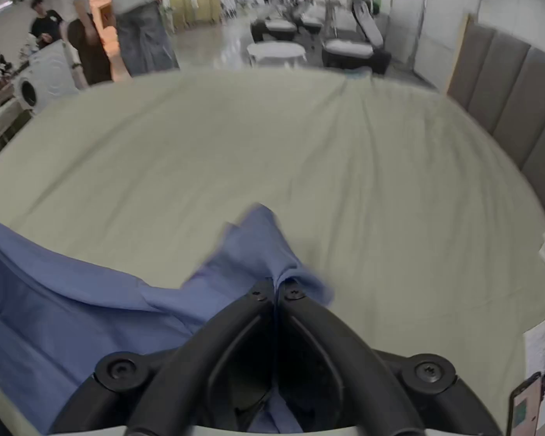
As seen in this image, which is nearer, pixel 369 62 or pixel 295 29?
pixel 369 62

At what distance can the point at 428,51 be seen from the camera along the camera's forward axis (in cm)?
165.7

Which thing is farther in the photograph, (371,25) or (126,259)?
(371,25)

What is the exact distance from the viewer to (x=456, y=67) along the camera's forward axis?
0.512 meters

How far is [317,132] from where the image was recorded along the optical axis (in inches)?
15.91

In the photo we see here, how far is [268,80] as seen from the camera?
576 millimetres

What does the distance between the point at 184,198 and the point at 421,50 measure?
316.9 cm

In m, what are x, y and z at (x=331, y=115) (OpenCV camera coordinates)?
(0.132, -0.227, 0.446)

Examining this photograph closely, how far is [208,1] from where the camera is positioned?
13.397 feet

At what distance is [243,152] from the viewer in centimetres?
36.5

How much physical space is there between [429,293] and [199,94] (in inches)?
25.78

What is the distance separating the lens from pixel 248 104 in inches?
18.76

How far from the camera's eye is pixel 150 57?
45.17 inches

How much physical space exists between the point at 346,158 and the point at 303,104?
21.3cm

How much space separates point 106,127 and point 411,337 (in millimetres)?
730

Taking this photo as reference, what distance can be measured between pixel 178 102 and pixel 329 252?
0.517 m

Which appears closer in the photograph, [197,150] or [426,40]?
[197,150]

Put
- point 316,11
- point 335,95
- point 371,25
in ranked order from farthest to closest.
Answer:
point 316,11 > point 371,25 > point 335,95

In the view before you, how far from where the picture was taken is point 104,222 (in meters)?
0.276

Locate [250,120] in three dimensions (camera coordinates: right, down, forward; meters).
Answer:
(-0.048, -0.202, 0.429)

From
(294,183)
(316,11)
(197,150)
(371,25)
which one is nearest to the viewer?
(294,183)

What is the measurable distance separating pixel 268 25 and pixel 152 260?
353.8cm

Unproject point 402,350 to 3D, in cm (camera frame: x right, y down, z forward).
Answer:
(13.7, 14.9, 18.6)
